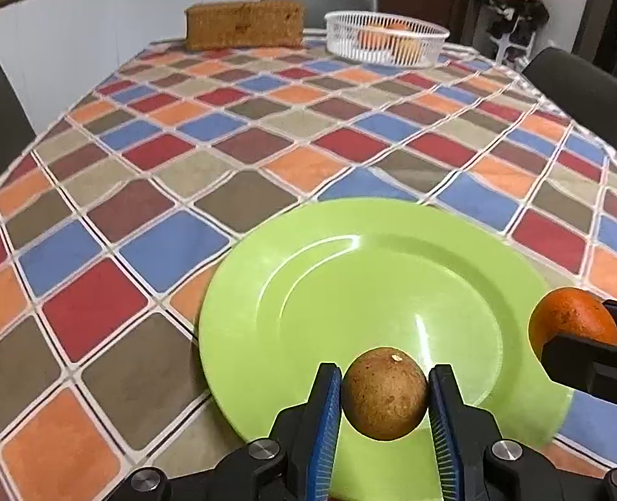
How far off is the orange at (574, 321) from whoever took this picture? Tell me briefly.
12.5 cm from the camera.
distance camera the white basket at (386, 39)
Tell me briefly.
Looks like 67.7 cm.
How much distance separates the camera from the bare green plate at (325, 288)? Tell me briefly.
Approximately 25.2 cm.
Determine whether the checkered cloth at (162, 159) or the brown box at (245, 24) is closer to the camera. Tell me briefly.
The checkered cloth is closer.
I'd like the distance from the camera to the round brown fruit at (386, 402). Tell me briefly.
It's about 10.0 cm away.
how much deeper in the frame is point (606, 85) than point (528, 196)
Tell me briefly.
Point (606, 85) sits 17.2 cm further back.
